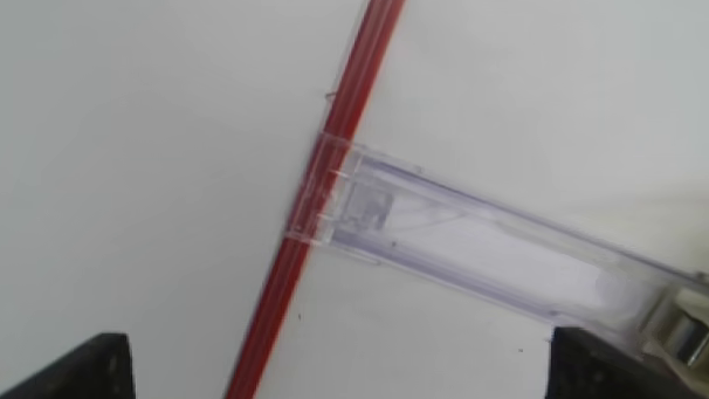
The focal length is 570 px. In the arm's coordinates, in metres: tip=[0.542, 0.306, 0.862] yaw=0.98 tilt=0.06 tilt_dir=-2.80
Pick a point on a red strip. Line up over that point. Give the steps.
Red strip: pixel (386, 2)
Going straight down, the gripper lands at: (349, 232)
Offset right in the image: about 0.013 m
Offset up in the image: about 0.076 m
Image right, in the arm's axes = (cos(yaw), sin(yaw)) = (cos(0.98), sin(0.98)) = (0.557, 0.830)
Image up, in the arm's axes = (-sin(yaw), cos(yaw)) = (-0.830, 0.557)
Move = offset right * image right + offset up * image up = 0.013 * (0.557, 0.830) + 0.076 * (-0.830, 0.557) = (-0.056, 0.053) m
New position = tip + move = (0.542, 0.306) + (-0.056, 0.053) = (0.486, 0.359) m
Distance to move = sqrt((-0.056)^2 + 0.053^2) = 0.077 m
Lined up before moving (within 0.02 m)? 0.077 >= 0.02, so no
